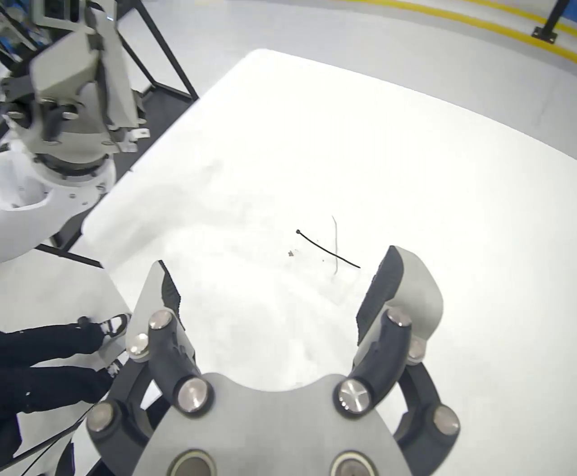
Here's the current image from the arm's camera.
Checking: how far is the spot at pixel (341, 290) from my camera right now? (in cm) Answer in JSON.
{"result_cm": 28.2}

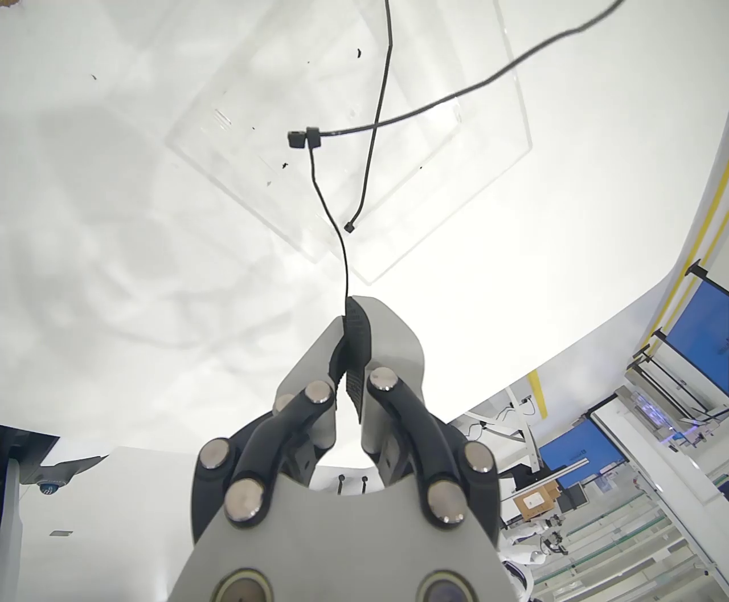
Checking: how far is the spot at pixel (638, 213) from my camera right now? (in cm) Answer in JSON.
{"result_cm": 26.7}

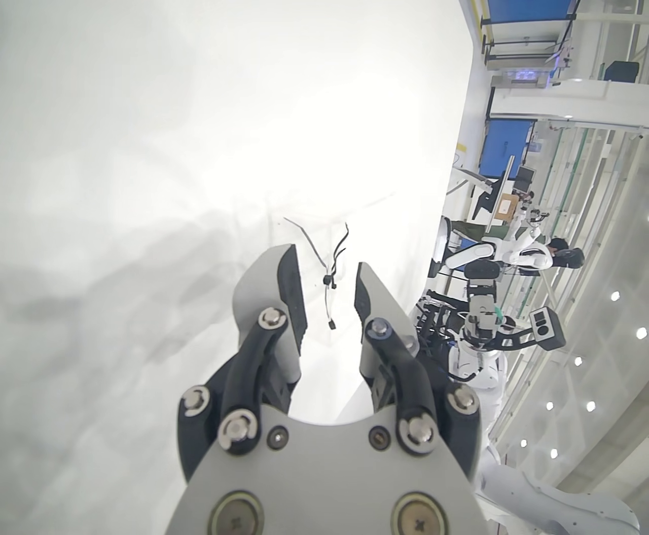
Checking: how far is the spot at pixel (277, 411) from my camera right now? (in cm) Answer in JSON.
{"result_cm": 6.4}

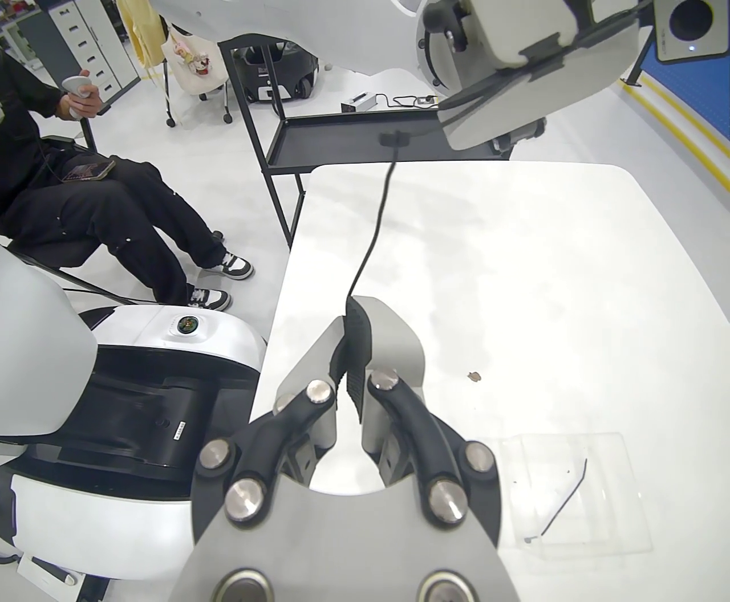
Checking: how far is the spot at pixel (113, 87) from my camera right now? (in cm) Answer in JSON.
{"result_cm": 212.3}

